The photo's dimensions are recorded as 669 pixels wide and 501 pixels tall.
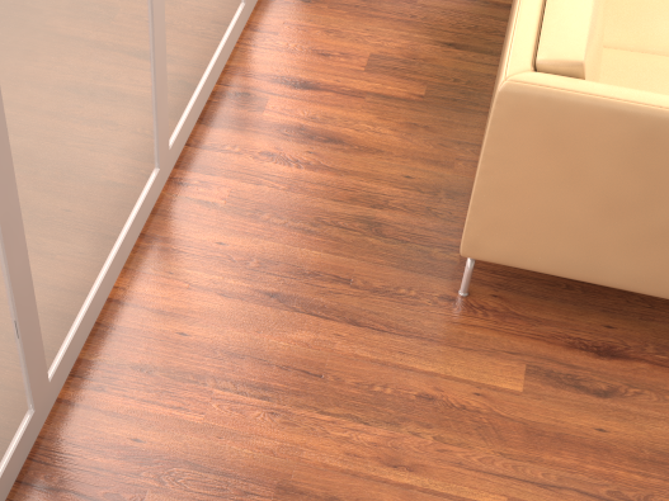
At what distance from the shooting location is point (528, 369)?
3.28 metres

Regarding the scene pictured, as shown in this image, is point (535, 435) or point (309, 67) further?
point (309, 67)

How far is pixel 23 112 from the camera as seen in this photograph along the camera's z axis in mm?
2429

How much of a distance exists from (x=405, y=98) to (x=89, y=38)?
1666mm

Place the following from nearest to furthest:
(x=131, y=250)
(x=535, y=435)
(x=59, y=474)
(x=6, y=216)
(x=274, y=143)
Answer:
(x=6, y=216)
(x=59, y=474)
(x=535, y=435)
(x=131, y=250)
(x=274, y=143)

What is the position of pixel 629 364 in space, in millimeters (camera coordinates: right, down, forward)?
(855, 335, 3325)

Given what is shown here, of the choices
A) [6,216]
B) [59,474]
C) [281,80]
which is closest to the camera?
[6,216]

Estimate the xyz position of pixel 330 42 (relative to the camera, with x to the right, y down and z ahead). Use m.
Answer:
(-0.02, -0.81, 4.39)

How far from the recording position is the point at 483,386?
3.22 metres

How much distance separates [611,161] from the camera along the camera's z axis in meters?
3.01

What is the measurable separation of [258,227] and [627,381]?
48.2 inches

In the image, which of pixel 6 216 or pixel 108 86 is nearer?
pixel 6 216

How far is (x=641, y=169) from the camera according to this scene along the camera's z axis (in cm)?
301

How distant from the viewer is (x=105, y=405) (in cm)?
306

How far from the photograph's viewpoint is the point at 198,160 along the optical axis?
383 centimetres

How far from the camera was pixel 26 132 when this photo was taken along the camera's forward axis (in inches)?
97.1

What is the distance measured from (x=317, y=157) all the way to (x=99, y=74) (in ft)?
3.82

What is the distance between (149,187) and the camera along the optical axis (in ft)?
11.6

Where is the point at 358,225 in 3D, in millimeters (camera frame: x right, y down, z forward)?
(76, -81, 3660)

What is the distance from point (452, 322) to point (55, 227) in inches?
49.2

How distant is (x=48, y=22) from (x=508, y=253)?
1.50m

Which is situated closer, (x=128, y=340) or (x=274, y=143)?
(x=128, y=340)

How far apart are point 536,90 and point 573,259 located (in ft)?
1.89
